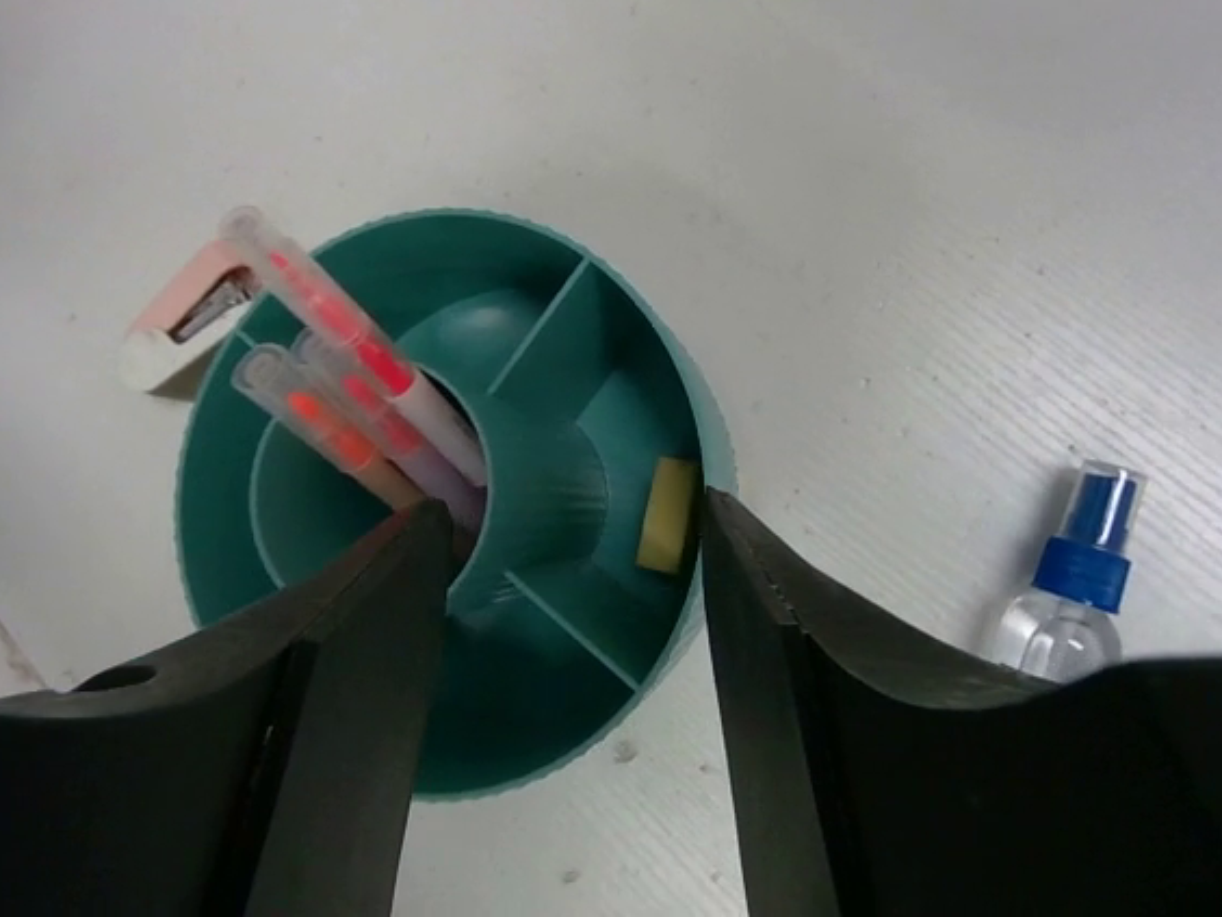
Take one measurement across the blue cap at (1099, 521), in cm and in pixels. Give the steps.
Real size ≈ 3.9 cm
Endpoints: (1074, 598), (1118, 467)
Apparent size = √((1118 - 1074)² + (598 - 467)²) = 138 px
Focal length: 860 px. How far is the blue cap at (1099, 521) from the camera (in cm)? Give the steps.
Distance = focal length × real size / apparent size = 860 × 3.9 / 138 = 24.3 cm
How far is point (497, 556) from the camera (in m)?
0.193
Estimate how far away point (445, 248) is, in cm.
24.6
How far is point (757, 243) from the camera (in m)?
0.297
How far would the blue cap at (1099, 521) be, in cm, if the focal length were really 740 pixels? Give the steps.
Distance = focal length × real size / apparent size = 740 × 3.9 / 138 = 20.9 cm
